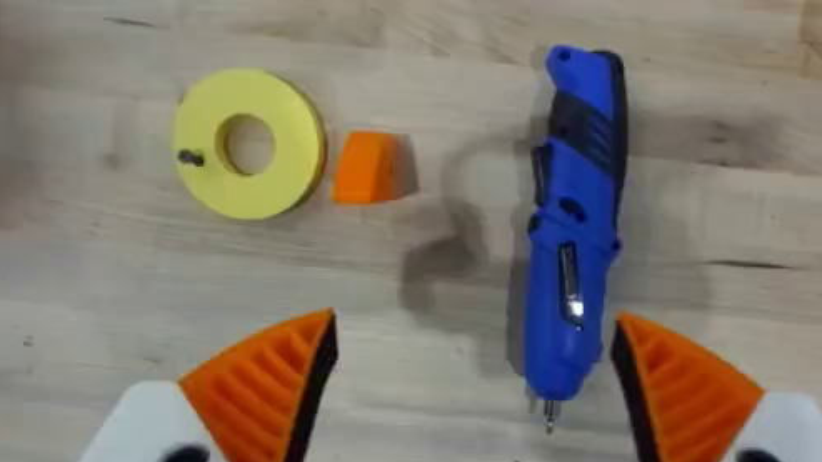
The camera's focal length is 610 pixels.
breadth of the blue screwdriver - 5.3 centimeters
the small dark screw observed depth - 36.2 centimeters
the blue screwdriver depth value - 34.8 centimeters
